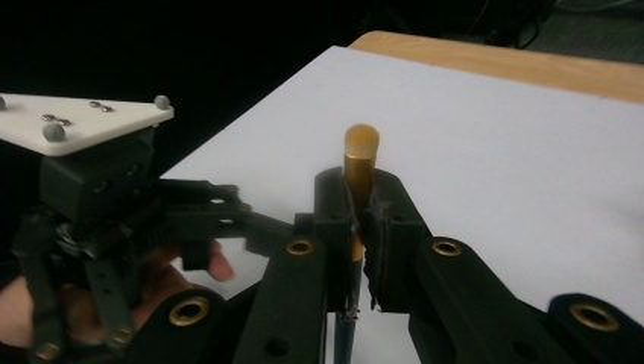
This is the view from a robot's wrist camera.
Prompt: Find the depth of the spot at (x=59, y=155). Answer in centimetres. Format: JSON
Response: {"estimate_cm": 14}

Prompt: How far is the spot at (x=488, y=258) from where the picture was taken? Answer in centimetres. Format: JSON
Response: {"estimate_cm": 26}

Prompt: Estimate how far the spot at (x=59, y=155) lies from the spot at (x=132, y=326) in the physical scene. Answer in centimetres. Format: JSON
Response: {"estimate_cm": 8}

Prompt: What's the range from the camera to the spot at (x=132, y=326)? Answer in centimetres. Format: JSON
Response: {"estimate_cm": 13}

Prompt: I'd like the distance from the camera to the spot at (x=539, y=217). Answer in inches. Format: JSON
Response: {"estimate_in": 11}

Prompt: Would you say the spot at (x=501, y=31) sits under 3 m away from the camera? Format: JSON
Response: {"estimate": true}

